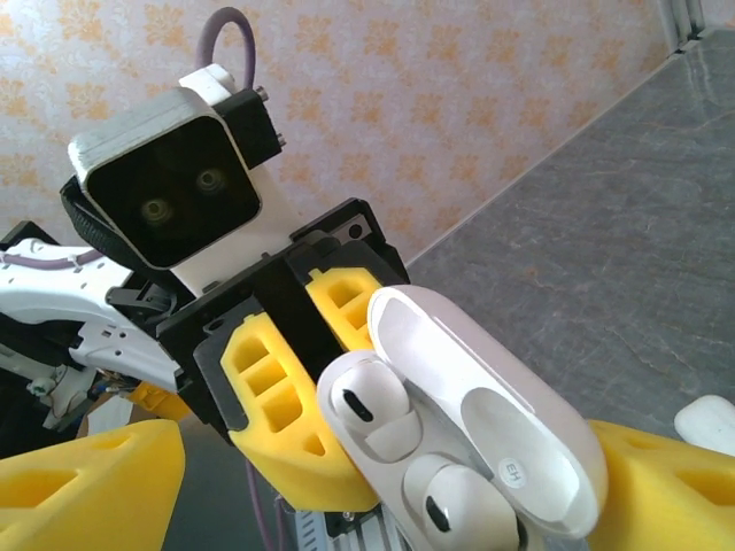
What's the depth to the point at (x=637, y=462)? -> 2.8 in.
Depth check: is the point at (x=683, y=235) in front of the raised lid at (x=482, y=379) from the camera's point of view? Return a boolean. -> False
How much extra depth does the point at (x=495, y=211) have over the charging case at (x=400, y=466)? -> 23.5 in.
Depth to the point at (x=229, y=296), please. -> 6.3 in.
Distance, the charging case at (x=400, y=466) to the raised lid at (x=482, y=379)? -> 1.0 in.
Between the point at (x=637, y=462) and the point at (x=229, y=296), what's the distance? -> 5.2 in.
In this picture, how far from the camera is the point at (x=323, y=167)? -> 27.8 in.
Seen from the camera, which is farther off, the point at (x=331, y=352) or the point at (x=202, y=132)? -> The point at (x=331, y=352).
